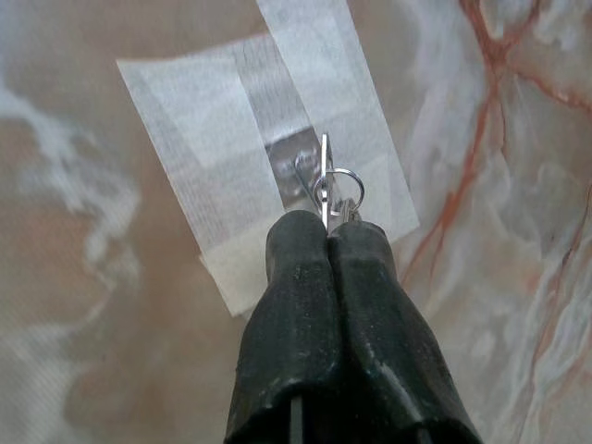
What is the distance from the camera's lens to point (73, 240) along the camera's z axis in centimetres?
11.2

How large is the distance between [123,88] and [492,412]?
309 mm

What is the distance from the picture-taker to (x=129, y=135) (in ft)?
0.370

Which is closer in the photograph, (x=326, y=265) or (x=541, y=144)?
(x=326, y=265)

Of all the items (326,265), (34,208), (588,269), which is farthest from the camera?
(588,269)

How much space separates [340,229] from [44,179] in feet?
0.276

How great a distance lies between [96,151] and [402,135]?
0.121m

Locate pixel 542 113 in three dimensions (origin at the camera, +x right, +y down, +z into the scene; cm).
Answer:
(14.6, -6.5, 21.8)

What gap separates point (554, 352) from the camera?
12.00 inches

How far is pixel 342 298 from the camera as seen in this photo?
68 mm

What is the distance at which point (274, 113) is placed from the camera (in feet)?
0.437

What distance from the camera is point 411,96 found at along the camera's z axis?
16.3 centimetres

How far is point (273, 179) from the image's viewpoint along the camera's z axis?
0.139 metres

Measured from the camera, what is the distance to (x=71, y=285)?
4.50 inches

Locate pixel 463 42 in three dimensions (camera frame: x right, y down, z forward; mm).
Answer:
(79, -85, 172)

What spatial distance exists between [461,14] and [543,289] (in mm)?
203

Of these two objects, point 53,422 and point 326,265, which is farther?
point 53,422
